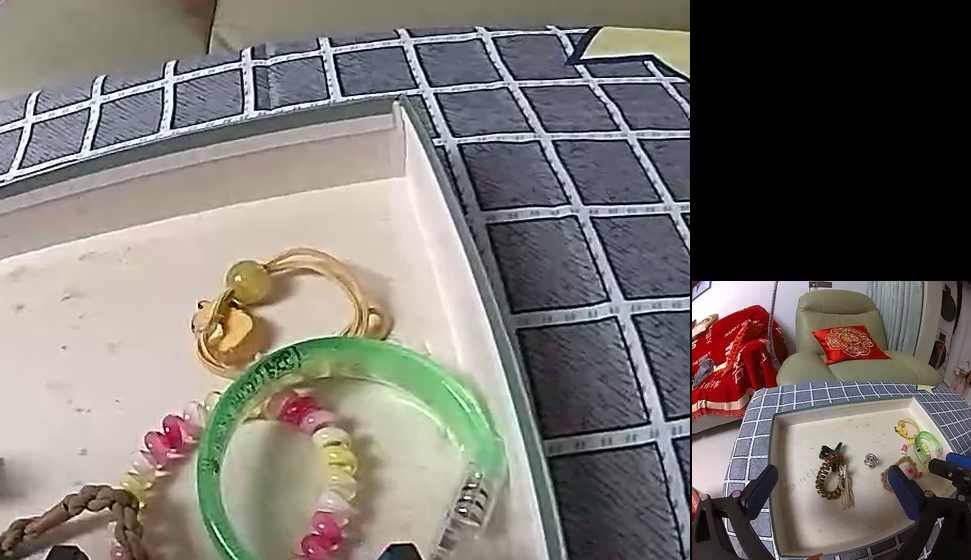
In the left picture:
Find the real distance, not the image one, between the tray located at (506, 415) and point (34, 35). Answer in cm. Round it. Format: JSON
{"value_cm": 55}
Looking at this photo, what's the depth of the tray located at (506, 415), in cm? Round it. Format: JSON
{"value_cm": 15}
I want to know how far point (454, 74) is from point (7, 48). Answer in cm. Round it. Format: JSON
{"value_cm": 44}
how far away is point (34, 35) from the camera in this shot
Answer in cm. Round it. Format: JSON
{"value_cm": 53}
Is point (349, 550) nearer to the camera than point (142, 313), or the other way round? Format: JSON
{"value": "point (349, 550)"}
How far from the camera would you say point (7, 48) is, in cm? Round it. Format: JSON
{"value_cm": 52}
